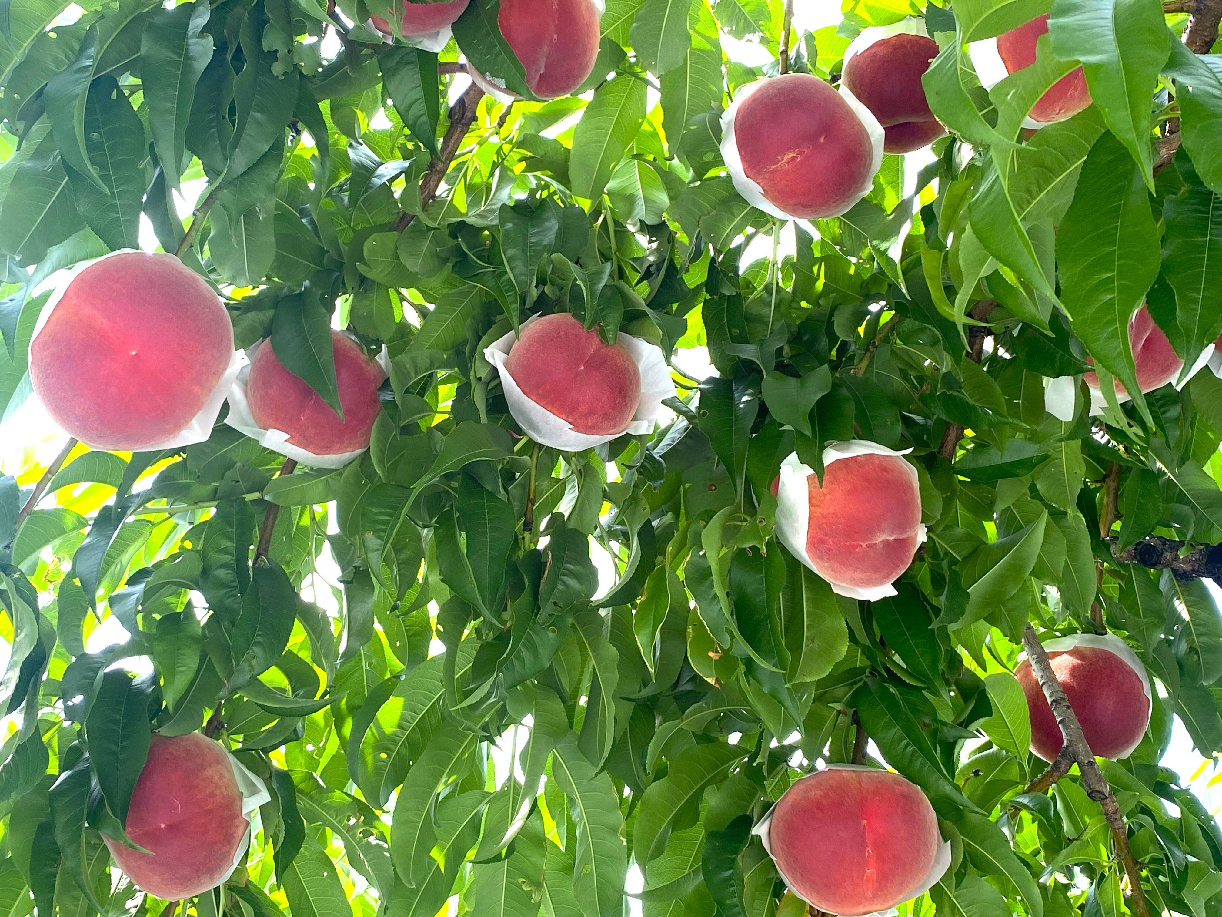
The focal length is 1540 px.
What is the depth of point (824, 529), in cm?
82.7
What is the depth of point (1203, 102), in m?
0.570
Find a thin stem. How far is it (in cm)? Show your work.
Pixel: (446, 150)
Edges: (401, 231), (478, 87)
Apparent size = sqrt((478 - 401)**2 + (231 - 87)**2) = 163 px
Real size ~ 9.2 cm
Depth = focal length * real size / apparent size = 1540 * 9.2 / 163 = 86.9 cm
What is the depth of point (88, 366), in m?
0.814
